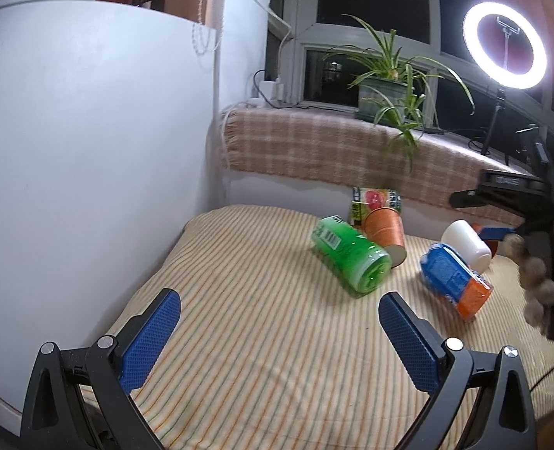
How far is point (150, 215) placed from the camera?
0.36m

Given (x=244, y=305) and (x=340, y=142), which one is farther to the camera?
(x=340, y=142)

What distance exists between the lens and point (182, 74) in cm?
34.1

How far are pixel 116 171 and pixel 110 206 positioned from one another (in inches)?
1.94

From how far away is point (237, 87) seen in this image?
52.8 centimetres

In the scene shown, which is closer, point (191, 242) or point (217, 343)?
point (217, 343)

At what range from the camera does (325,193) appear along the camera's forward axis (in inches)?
19.96

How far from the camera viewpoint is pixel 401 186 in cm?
44.9

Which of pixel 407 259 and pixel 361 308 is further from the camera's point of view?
pixel 407 259

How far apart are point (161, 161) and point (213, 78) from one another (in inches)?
9.13

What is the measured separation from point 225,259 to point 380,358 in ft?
0.82

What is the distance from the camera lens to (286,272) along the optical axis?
0.34 metres

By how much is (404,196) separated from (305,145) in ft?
0.78

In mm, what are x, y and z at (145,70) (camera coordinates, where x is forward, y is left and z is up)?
(258, 195, 229)

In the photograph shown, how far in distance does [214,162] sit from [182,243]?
0.23 m

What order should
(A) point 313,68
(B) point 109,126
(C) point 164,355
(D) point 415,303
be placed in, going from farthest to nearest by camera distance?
1. (A) point 313,68
2. (D) point 415,303
3. (B) point 109,126
4. (C) point 164,355

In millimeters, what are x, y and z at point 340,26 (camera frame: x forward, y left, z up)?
(836, -311, 975)

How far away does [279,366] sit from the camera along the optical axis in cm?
21.1

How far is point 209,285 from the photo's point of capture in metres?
0.30

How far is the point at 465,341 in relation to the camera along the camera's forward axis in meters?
0.22

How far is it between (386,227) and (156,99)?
421 mm

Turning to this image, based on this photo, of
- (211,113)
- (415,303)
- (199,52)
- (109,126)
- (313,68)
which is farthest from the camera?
(313,68)

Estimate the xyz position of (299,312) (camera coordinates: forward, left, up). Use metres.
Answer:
(0.274, -0.027, -0.106)
